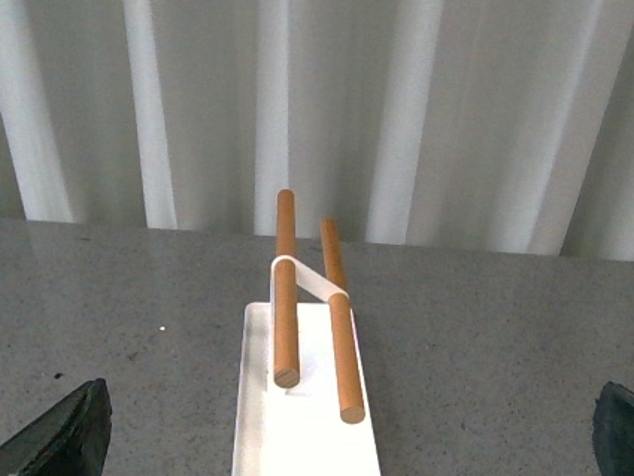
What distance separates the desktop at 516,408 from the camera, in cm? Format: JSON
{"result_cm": 50.2}
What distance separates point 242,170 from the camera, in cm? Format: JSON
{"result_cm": 74.1}
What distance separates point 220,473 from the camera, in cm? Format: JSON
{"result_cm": 41.7}
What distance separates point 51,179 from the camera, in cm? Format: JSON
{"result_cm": 71.8}
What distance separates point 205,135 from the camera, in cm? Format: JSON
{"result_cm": 70.5}
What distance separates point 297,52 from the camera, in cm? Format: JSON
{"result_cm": 62.6}
